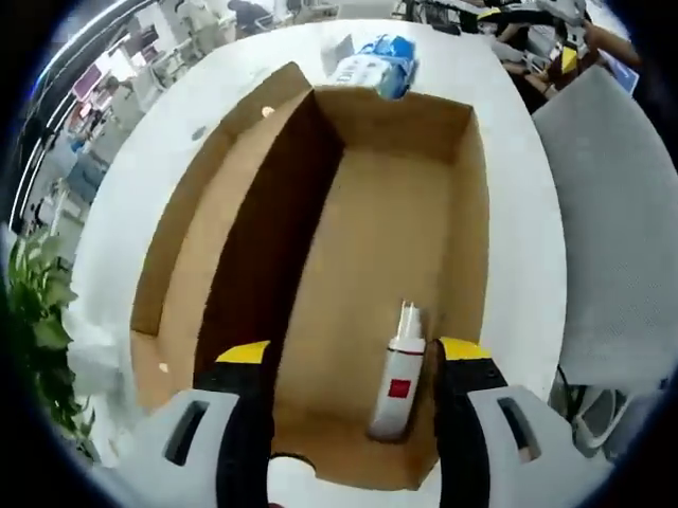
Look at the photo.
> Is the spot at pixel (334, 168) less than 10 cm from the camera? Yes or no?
No.
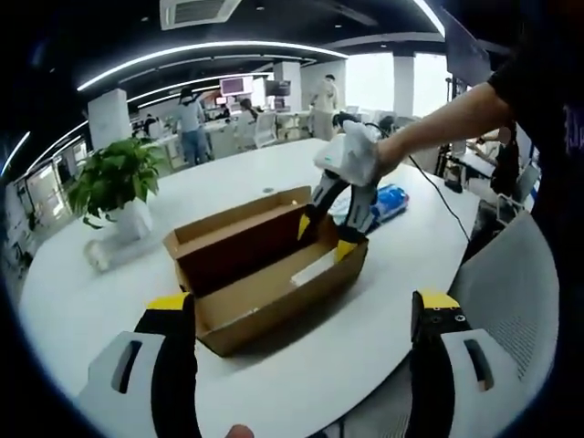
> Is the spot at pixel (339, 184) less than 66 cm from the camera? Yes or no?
Yes.
